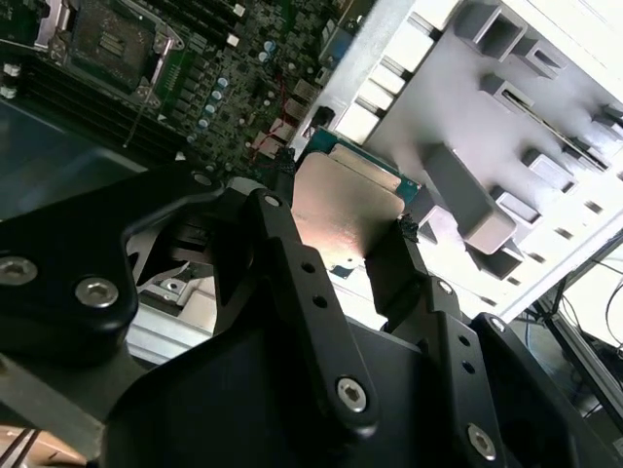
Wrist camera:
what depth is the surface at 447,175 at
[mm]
about 340 mm
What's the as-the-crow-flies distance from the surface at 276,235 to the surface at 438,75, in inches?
about 12.2 in
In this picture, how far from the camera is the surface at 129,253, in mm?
about 81 mm
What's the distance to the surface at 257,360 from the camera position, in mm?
about 69 mm
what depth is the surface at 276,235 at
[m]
about 0.095 m
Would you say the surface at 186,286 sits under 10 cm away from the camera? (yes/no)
no
